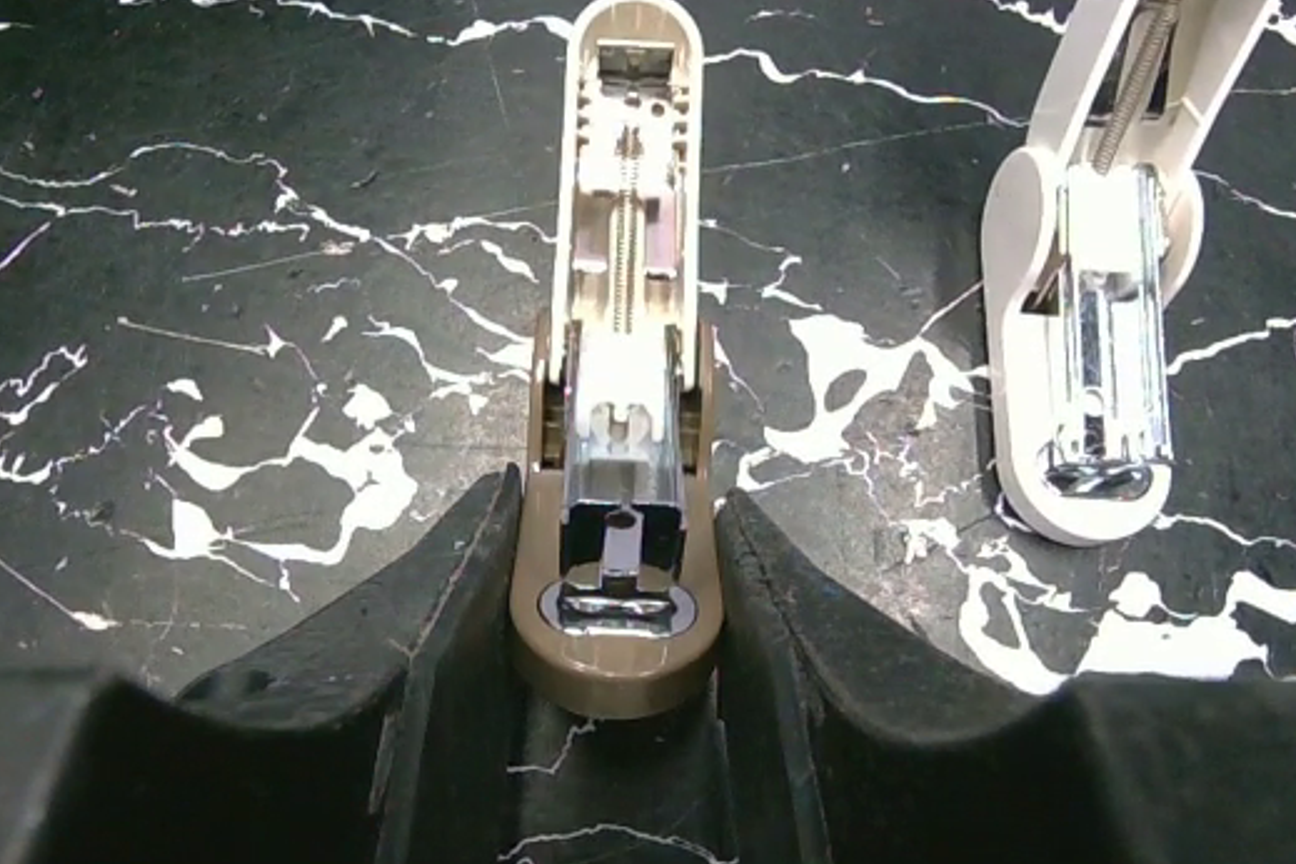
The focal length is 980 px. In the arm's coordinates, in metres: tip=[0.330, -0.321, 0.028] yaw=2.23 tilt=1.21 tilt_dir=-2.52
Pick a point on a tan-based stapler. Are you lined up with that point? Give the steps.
Tan-based stapler: pixel (620, 383)
Spot straight below the gripper: (619, 513)
Error right in the image ≈ -0.001 m
Error up in the image ≈ 0.013 m
Image right, in the arm's axes = (cos(yaw), sin(yaw)) = (cos(2.23), sin(2.23)) = (-0.612, 0.790)
Image up, in the arm's axes = (-sin(yaw), cos(yaw)) = (-0.790, -0.612)
Move = error right × image right + error up × image up = -0.001 × (-0.612, 0.790) + 0.013 × (-0.790, -0.612) = (-0.010, -0.009) m
New position = tip + move = (0.330, -0.321) + (-0.010, -0.009) = (0.320, -0.330) m
Length of the move = √((-0.010)² + (-0.009)²) = 0.013 m
Lined up (within 0.02 m)? 0.013 < 0.02, so yes
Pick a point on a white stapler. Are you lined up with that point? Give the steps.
White stapler: pixel (1104, 258)
Spot straight below the gripper: (619, 513)
Error right in the image ≈ 0.079 m
Error up in the image ≈ 0.042 m
Image right, in the arm's axes = (cos(yaw), sin(yaw)) = (cos(2.23), sin(2.23)) = (-0.612, 0.790)
Image up, in the arm's axes = (-sin(yaw), cos(yaw)) = (-0.790, -0.612)
Move = error right × image right + error up × image up = 0.079 × (-0.612, 0.790) + 0.042 × (-0.790, -0.612) = (-0.082, 0.037) m
New position = tip + move = (0.330, -0.321) + (-0.082, 0.037) = (0.248, -0.284) m
Length of the move = √((-0.082)² + 0.037²) = 0.090 m
Lined up (within 0.02 m)? 0.090 ≥ 0.02, so no
